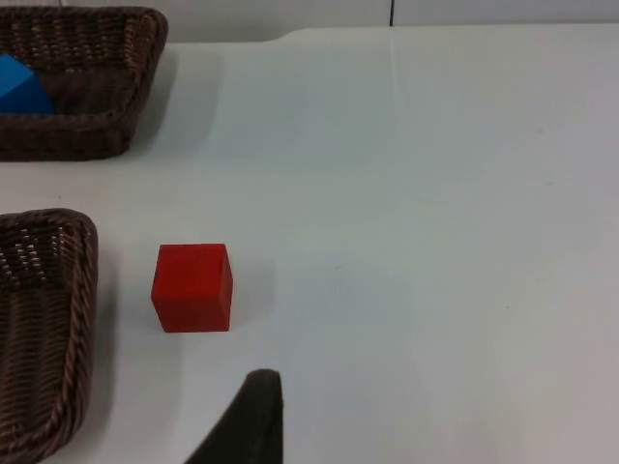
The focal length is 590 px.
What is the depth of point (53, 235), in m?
0.446
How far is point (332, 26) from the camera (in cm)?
72.0
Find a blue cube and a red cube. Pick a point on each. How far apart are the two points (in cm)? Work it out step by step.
Blue cube: pixel (22, 92), depth ≈ 55.5 cm
Red cube: pixel (191, 285), depth ≈ 40.9 cm
Offset across the image ≈ 25.3 cm
Depth offset = 55.5 − 40.9 = 14.6 cm
Straight-line distance = √(offset across the image² + depth offset²) = √(25.3² + 14.6²) = 29.2 cm
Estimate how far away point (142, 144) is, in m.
0.591
